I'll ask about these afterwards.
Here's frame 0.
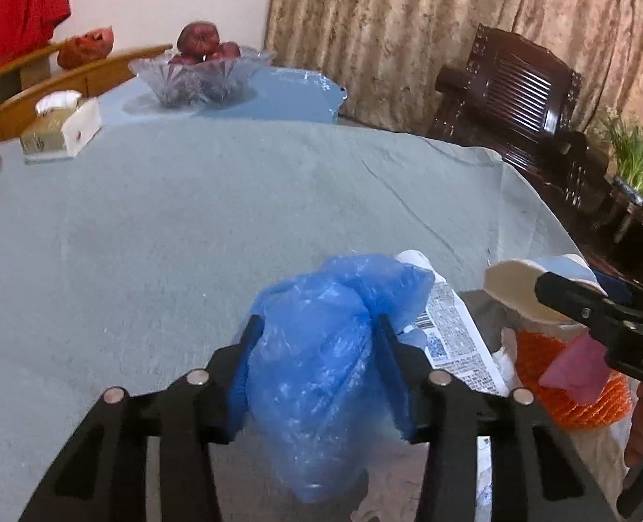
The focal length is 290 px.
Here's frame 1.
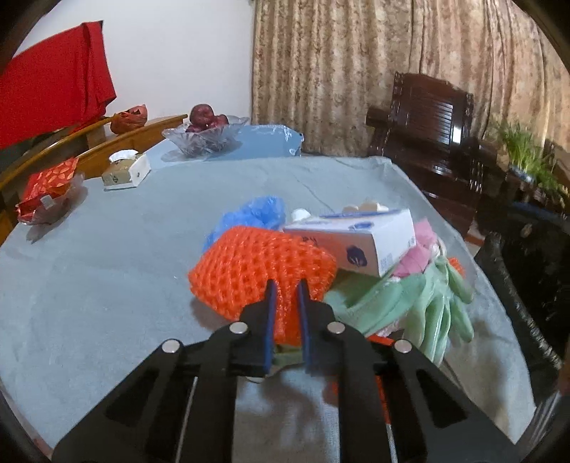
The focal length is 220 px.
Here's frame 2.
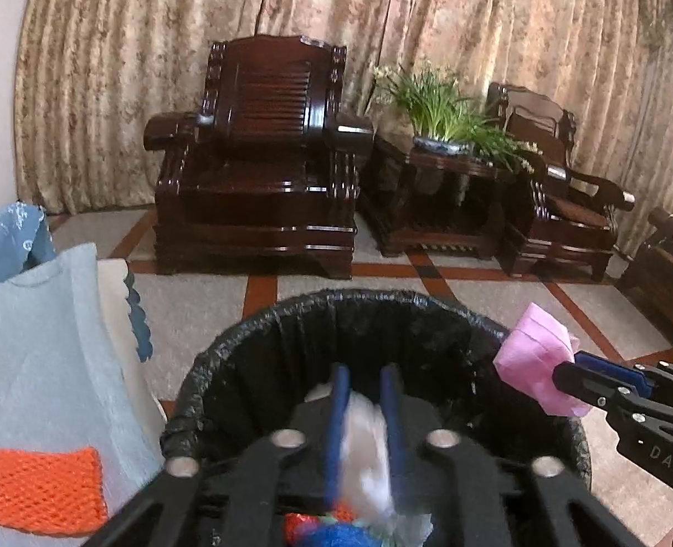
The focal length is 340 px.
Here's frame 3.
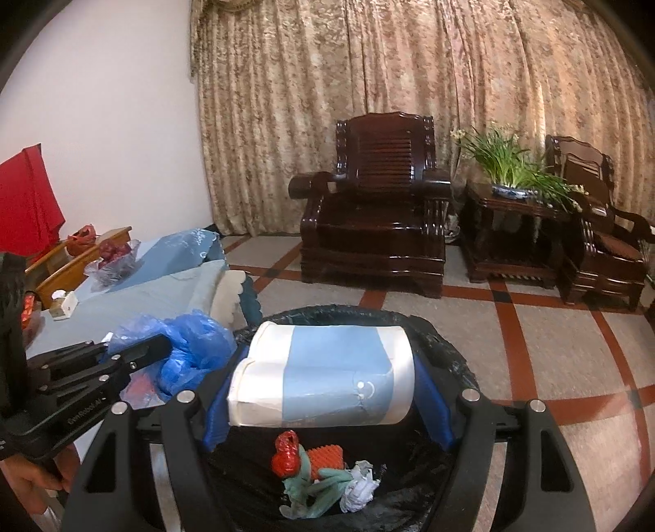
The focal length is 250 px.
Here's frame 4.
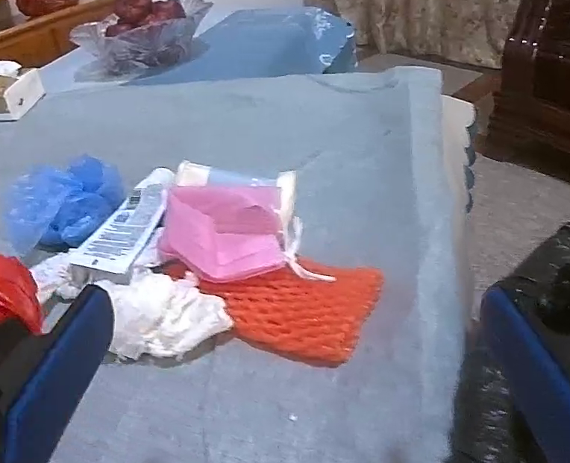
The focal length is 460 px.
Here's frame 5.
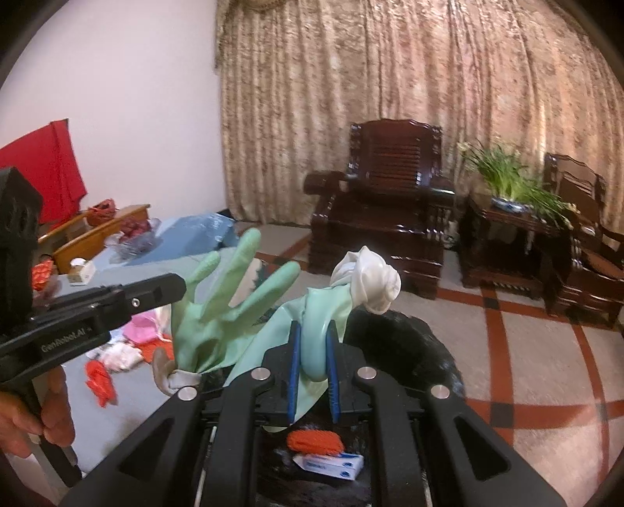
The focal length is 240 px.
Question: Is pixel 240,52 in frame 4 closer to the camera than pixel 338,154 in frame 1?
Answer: Yes

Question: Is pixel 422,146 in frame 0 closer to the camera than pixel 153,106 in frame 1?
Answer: Yes

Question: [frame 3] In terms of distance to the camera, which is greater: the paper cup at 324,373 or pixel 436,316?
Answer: pixel 436,316

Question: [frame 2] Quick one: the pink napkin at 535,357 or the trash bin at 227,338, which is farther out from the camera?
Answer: trash bin

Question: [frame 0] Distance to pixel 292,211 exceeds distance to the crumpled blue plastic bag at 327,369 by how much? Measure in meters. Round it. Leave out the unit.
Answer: 0.13

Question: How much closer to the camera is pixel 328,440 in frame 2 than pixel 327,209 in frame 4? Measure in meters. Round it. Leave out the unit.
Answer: 0.26

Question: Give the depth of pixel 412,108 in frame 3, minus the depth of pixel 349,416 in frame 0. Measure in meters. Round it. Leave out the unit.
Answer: 1.36

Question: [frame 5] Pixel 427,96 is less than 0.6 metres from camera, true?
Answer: No

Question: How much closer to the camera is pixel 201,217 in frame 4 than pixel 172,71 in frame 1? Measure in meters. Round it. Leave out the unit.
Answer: 0.97

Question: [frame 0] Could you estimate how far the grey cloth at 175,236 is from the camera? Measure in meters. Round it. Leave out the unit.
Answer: 0.19

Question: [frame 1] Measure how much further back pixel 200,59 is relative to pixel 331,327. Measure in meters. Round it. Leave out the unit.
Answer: 1.31

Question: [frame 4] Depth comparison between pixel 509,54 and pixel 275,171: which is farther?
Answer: pixel 509,54

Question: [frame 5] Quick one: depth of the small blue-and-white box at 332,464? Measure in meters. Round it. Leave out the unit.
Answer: 0.31

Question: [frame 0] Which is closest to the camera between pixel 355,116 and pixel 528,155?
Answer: pixel 528,155

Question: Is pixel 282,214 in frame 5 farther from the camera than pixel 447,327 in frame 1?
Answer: Yes

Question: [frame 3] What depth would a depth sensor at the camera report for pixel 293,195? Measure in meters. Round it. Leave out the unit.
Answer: 1.29

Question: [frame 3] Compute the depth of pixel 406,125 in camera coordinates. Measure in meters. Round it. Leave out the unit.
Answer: 1.43

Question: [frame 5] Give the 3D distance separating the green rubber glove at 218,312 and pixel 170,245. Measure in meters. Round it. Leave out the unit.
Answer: 0.80

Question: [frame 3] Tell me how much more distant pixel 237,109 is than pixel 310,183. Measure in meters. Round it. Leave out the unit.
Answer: 0.65

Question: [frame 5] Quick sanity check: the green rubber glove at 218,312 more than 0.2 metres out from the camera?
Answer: No

